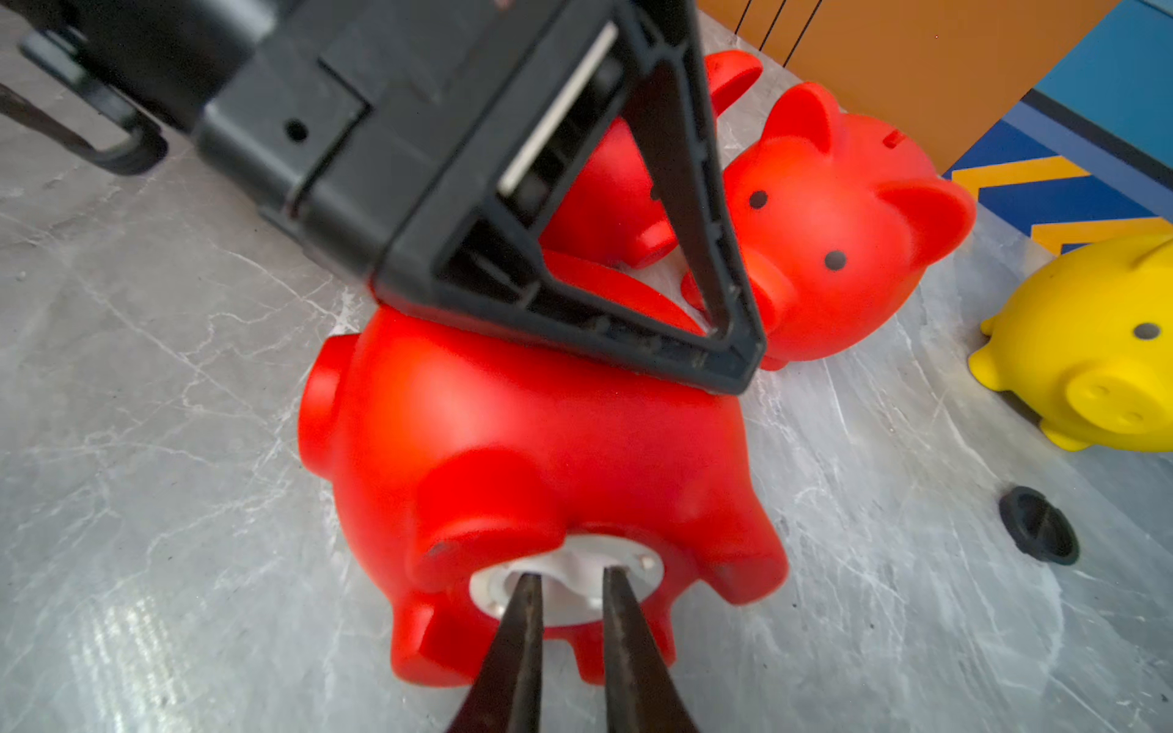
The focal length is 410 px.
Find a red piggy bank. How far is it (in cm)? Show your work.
Location: (845, 212)
Edge pixels: (736, 159), (896, 310)
Size in the image = √((896 − 736)² + (310 − 159)²) = 220 px
Actual size ≈ 9.0 cm
Distance = focal length × actual size ÷ size in the image = 410 × 9.0 ÷ 220 = 16.8 cm
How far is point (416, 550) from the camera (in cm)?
6.5
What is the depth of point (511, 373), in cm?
7.5
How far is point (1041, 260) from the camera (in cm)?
36.8
